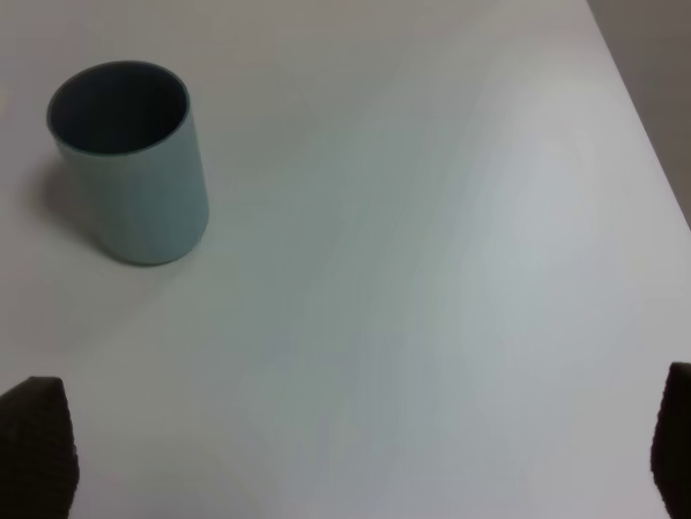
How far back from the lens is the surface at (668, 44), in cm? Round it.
84 cm
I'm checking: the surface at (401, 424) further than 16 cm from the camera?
yes
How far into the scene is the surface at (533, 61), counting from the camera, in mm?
529 mm
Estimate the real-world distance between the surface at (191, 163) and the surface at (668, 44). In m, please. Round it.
0.70 m
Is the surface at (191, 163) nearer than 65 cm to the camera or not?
yes
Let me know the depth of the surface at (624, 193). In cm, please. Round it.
44 cm
